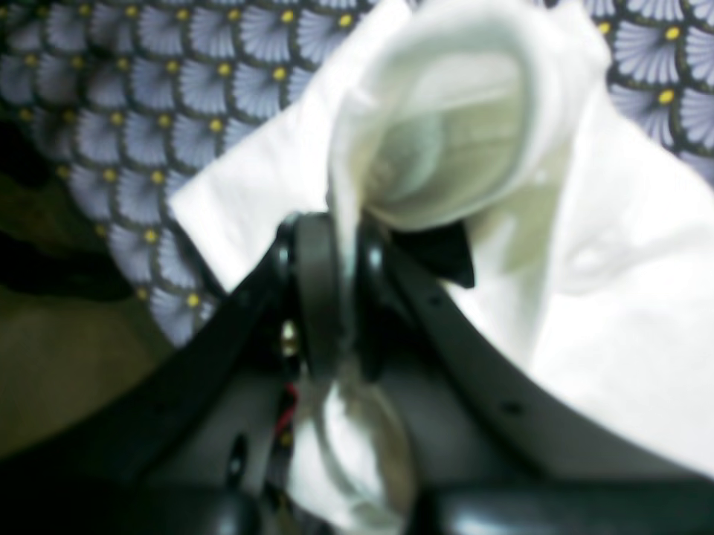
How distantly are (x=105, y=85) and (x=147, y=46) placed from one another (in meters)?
0.029

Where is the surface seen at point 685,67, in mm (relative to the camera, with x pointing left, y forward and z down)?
(-133, 168, -81)

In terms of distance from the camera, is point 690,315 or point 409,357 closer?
point 409,357

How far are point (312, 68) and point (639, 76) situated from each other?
0.137 metres

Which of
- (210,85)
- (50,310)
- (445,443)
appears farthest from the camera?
(50,310)

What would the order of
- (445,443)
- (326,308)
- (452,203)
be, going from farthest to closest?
(452,203) → (326,308) → (445,443)

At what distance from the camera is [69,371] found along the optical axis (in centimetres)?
99.2

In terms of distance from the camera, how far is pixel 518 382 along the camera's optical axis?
6.4 centimetres

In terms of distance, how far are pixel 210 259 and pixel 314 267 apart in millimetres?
101

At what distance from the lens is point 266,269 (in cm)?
9.5

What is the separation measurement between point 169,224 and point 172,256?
0.015 m

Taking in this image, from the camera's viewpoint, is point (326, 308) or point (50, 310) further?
point (50, 310)

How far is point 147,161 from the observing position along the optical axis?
0.194 meters

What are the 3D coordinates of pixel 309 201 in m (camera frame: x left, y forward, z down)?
(0.021, 0.176, -0.028)

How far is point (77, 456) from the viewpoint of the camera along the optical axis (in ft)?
0.157

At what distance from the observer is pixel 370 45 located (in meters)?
0.178

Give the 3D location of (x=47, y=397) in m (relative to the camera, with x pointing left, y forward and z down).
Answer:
(0.784, 0.994, 0.328)

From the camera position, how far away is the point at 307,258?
0.096 metres

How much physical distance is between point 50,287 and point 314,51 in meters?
1.002

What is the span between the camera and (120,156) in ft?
0.645

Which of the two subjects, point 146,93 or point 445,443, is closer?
point 445,443

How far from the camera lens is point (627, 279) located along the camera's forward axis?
14.9 cm

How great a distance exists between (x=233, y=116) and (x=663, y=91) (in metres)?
0.184
